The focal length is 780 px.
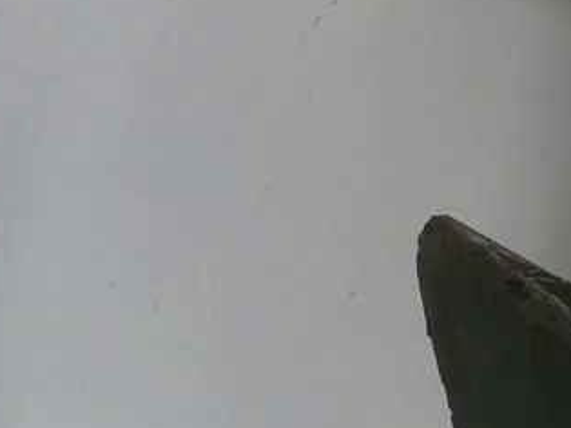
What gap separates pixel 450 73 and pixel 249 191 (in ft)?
0.362

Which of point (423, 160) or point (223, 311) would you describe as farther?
point (423, 160)

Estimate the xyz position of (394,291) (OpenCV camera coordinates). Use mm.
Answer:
(46, 33, 355)

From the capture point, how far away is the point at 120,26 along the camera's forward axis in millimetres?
283

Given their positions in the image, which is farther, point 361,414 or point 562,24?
point 562,24

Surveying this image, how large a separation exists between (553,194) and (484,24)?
0.298 feet

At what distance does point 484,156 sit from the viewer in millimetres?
369

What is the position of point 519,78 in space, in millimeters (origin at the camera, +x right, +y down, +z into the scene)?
(108, -64, 373)

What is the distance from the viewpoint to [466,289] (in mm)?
128

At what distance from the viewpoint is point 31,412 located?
286 mm

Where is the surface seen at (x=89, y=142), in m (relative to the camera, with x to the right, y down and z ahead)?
(-0.073, -0.027, 0.283)

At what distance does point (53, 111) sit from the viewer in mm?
275

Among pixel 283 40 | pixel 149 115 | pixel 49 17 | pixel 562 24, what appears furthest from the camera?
pixel 562 24

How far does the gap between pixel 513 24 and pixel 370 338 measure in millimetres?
159

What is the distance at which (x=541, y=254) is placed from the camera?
1.285ft

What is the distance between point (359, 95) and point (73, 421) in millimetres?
174

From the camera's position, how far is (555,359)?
0.322 ft

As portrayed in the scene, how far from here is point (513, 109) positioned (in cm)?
37.4

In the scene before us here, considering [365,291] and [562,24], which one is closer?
[365,291]

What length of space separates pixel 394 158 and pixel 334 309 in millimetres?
70

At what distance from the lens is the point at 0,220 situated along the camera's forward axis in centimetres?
27.2

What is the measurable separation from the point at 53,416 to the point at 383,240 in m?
0.155

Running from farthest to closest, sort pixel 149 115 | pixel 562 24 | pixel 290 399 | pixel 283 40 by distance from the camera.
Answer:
1. pixel 562 24
2. pixel 290 399
3. pixel 283 40
4. pixel 149 115
